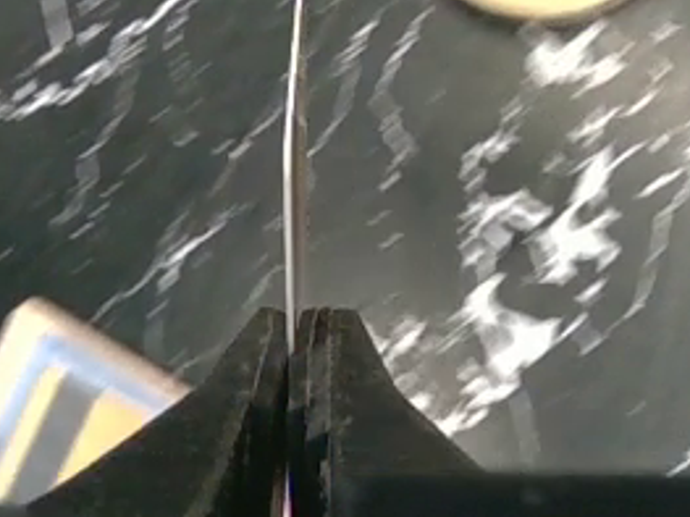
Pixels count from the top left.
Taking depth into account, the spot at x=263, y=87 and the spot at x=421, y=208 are 6 centimeters apart.
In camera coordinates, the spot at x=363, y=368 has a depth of 11 centimeters.
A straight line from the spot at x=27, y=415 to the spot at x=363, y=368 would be 25 centimeters long.
